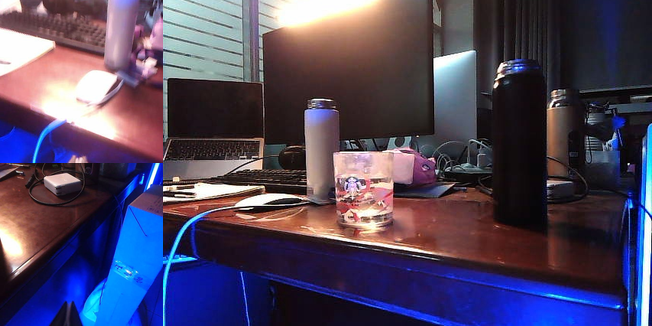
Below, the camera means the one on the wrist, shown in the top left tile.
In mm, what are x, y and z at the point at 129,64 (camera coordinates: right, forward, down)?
(117, 522, -43)

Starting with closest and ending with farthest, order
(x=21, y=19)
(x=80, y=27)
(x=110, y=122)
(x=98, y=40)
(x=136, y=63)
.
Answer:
(x=110, y=122), (x=136, y=63), (x=98, y=40), (x=80, y=27), (x=21, y=19)

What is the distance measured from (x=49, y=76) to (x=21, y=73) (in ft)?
0.21

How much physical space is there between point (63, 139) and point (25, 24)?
0.47m

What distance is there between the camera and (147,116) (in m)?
0.37

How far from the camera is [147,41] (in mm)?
658

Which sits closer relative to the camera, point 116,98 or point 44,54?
point 116,98

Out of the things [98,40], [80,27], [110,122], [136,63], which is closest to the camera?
[110,122]

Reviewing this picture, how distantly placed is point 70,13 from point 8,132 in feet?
3.38

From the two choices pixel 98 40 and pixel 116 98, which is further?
pixel 98 40

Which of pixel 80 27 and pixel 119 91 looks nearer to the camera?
pixel 119 91

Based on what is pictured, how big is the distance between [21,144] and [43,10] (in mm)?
966

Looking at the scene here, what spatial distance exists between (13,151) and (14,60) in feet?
3.47

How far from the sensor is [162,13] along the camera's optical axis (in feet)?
2.47

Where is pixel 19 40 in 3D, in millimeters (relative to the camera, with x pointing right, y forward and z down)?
(-174, 627, -117)

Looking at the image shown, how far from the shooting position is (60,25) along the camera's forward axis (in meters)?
0.69

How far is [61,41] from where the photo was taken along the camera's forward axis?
626mm

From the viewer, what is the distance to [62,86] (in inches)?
17.44

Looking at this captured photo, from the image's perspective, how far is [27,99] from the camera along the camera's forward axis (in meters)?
0.41

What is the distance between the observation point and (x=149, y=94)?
42.5cm

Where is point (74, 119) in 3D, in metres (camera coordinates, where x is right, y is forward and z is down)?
(-0.012, 0.361, 0.062)

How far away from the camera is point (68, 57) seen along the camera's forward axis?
0.57 meters

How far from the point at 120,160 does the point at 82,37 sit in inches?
15.25
